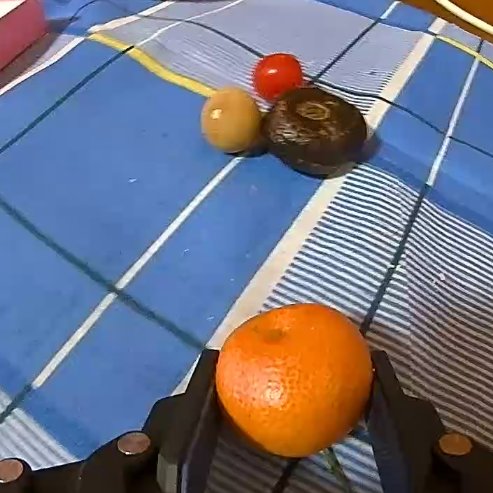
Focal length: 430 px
### Select the object that is smaller in real life: the small yellow-green fruit located at (230, 113) or the dark brown fruit located at (311, 129).
The small yellow-green fruit

### quick one: does the small yellow-green fruit located at (230, 113) move right or left to get to the dark brown fruit located at (311, 129)?
Right

